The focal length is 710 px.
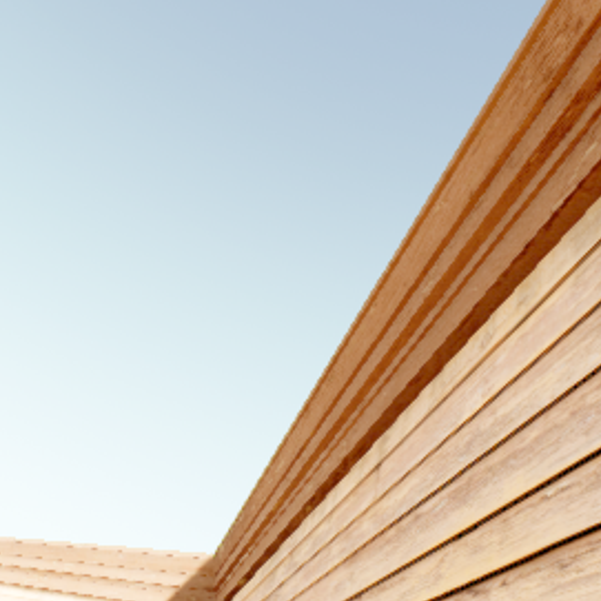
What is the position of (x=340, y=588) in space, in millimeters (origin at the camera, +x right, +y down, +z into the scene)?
(136, 1057, 2540)

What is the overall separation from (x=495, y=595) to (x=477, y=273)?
3.15 feet

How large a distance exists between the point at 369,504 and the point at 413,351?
22.9 inches

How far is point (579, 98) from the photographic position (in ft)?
5.67

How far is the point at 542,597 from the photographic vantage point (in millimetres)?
1271

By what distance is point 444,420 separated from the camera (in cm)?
212

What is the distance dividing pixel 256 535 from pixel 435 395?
2.82 metres

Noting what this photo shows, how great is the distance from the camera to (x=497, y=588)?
1.43 metres

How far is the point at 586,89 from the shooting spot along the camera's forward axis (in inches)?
67.3

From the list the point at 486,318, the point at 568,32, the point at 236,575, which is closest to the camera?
the point at 568,32

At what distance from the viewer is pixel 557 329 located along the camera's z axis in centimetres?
163

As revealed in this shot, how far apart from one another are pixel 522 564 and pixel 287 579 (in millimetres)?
2438

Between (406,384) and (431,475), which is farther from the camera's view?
(406,384)

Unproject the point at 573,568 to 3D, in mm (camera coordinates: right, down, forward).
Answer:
(444, 452, 1218)

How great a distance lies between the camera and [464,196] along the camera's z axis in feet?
7.29

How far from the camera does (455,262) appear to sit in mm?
2216

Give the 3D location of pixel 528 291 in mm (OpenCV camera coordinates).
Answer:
(549, -10, 1869)

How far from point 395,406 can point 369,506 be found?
376 mm

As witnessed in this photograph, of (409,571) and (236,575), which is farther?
(236,575)

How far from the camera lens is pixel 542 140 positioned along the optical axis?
183 cm

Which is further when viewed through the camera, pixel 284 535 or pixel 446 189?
pixel 284 535

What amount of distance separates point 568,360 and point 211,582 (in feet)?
18.4

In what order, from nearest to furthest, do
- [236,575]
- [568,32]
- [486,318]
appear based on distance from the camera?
1. [568,32]
2. [486,318]
3. [236,575]
